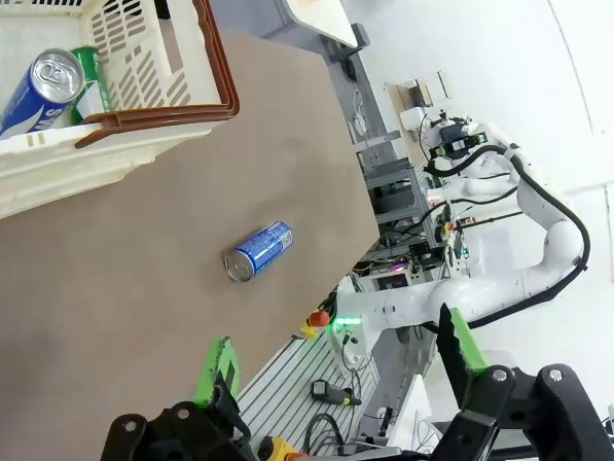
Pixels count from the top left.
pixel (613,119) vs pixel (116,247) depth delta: 251.3 centimeters.
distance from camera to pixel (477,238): 303.0 centimeters.
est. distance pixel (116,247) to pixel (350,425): 89.8 centimeters.
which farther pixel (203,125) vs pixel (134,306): Pixel (134,306).
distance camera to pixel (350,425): 100.6 centimeters.
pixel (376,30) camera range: 390.0 centimeters.
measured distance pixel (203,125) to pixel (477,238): 315.4 centimeters.
